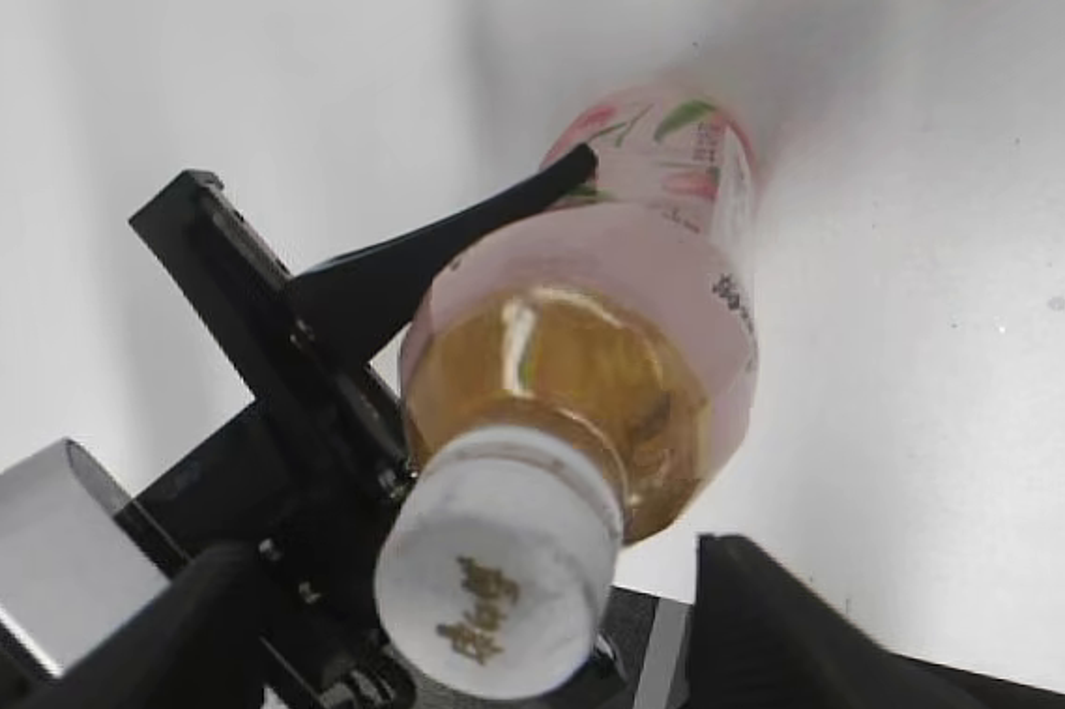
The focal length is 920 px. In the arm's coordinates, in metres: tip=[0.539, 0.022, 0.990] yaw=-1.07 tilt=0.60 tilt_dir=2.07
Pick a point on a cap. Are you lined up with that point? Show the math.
Cap: at (496, 562)
Spot straight below the gripper: (479, 606)
Offset right in the image ≈ 0.002 m
Offset up in the image ≈ 0.007 m
Image right, in the arm's axes = (cos(yaw), sin(yaw)) = (cos(-1.07), sin(-1.07)) = (0.480, -0.877)
Image up, in the arm's axes = (-sin(yaw), cos(yaw)) = (0.877, 0.480)
Move = offset right · image right + offset up · image up = 0.002 · (0.480, -0.877) + 0.007 · (0.877, 0.480) = (0.007, 0.002) m
Target = tip + move = (0.539, 0.022) + (0.007, 0.002) = (0.546, 0.024) m
Length of the move = √(0.007² + 0.002²) = 0.007 m
Lined up (within 0.02 m)? 0.007 < 0.02, so yes
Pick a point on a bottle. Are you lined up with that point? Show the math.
Bottle: at (581, 350)
Spot straight below the gripper: (479, 606)
Offset right in the image ≈ -0.007 m (measured in the arm's xy plane; from this camera angle, the point appears right of the landing spot)
Offset up in the image ≈ 0.022 m
Image right, in the arm's axes = (cos(yaw), sin(yaw)) = (cos(-1.07), sin(-1.07)) = (0.480, -0.877)
Image up, in the arm's axes = (-sin(yaw), cos(yaw)) = (0.877, 0.480)
Move = offset right · image right + offset up · image up = -0.007 · (0.480, -0.877) + 0.022 · (0.877, 0.480) = (0.016, 0.017) m
Target = tip + move = (0.539, 0.022) + (0.016, 0.017) = (0.555, 0.039) m
Length of the move = √(0.016² + 0.017²) = 0.023 m
Lined up (within 0.02 m)? 0.023 ≥ 0.02, so no
